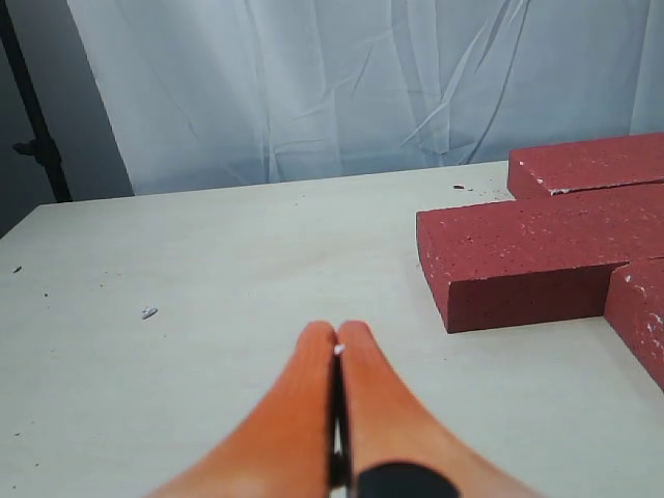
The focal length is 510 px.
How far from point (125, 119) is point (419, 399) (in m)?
0.587

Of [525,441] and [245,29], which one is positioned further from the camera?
[245,29]

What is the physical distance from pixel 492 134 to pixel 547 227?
0.335 m

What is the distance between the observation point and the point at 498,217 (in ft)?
1.492

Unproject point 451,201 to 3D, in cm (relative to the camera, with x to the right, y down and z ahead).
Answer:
(14.2, -2.8, 59.4)

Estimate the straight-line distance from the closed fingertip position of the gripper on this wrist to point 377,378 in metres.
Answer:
0.032

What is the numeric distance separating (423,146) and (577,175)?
263mm

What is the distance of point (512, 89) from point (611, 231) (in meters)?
0.347

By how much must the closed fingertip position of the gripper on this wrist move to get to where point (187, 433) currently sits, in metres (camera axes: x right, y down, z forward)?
(-0.096, 0.105, 0.221)

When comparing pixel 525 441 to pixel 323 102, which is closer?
pixel 525 441

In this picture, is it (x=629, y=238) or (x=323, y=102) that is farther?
(x=323, y=102)

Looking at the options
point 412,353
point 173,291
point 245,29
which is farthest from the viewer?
point 245,29

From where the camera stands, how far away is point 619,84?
0.701 m

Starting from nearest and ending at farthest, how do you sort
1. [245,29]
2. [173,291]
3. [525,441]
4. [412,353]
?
[525,441]
[412,353]
[173,291]
[245,29]

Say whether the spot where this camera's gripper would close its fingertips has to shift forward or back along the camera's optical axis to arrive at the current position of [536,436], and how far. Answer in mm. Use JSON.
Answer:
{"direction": "forward", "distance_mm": 193}

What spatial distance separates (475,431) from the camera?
1.051 feet

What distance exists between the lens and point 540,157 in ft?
1.860

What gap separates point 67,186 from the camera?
75.9 centimetres

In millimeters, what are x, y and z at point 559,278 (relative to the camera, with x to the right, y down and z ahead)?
(170, 39, 381)

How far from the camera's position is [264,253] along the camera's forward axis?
0.533m

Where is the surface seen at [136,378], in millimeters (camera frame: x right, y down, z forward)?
(-147, 115, 390)

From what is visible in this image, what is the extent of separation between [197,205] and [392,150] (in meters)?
0.290

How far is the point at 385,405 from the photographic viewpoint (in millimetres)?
80

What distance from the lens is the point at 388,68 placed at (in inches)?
27.24

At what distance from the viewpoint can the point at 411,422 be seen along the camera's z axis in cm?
7.5

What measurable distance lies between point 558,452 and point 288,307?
0.232m

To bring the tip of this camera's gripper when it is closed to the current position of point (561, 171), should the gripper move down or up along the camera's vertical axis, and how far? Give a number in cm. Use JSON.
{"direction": "up", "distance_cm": 8.7}
